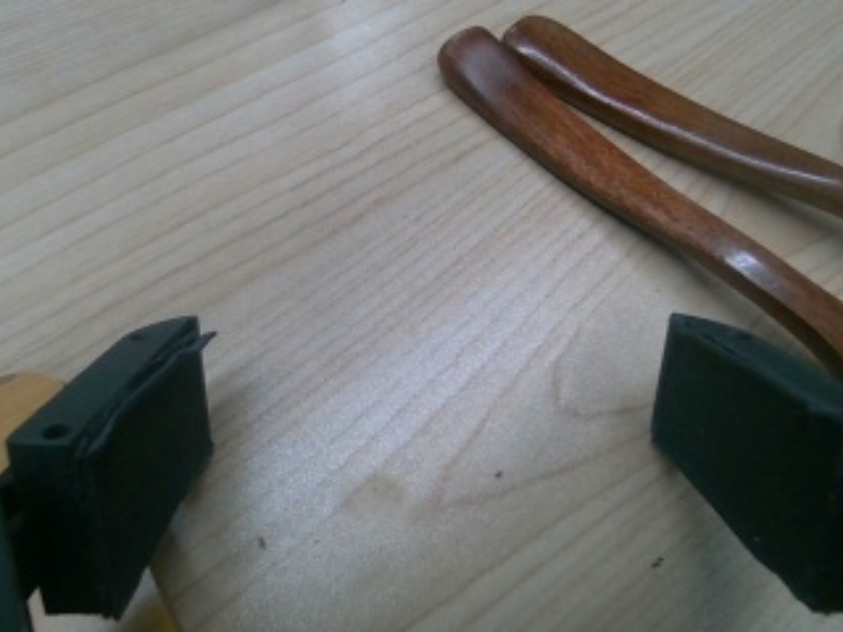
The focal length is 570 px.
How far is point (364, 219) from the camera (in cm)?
12.4
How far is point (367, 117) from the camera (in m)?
0.139
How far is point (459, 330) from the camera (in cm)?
11.2
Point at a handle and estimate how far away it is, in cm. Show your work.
Location: (578, 72)
Endpoints: (706, 167), (730, 120)
Size in the image = sqrt((730 - 706)**2 + (167 - 120)**2) = 53 px
Actual size ~ 1.2 cm
Depth = focal length * actual size / size in the image = 570 * 1.2 / 53 = 12.9 cm
